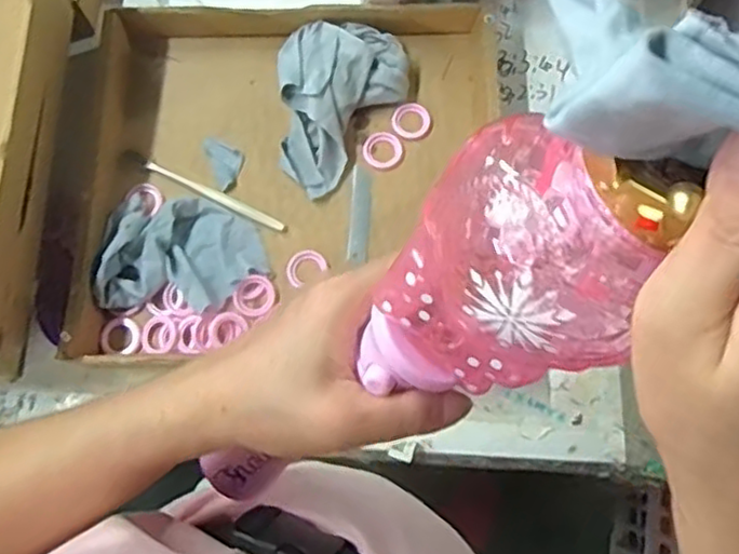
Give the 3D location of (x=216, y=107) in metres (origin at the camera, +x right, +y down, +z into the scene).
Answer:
(-0.156, -0.174, 0.712)

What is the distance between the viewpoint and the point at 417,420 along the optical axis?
306 millimetres

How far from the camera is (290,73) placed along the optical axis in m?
0.662

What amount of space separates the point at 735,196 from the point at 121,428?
0.267 meters

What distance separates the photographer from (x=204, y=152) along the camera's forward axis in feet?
2.285

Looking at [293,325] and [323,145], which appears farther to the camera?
[323,145]

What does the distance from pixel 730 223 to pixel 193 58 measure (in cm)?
65.6

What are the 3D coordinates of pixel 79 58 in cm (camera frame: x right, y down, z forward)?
(-29.2, -22.0, 69.6)

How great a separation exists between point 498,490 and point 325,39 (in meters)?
0.895

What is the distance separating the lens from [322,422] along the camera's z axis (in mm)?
299

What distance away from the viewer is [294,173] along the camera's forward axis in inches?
27.02

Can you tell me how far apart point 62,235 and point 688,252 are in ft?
2.066

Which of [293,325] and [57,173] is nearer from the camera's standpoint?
[293,325]

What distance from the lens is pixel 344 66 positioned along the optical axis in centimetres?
66.9

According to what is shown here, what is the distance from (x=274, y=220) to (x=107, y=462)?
14.79 inches

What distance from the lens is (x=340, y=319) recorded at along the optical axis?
306 mm

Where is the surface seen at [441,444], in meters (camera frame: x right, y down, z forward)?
(0.061, 0.141, 0.645)

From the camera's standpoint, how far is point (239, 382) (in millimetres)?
315

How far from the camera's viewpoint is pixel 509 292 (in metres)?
0.228

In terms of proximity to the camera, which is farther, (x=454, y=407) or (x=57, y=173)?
(x=57, y=173)

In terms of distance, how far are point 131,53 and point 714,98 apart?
2.207 feet
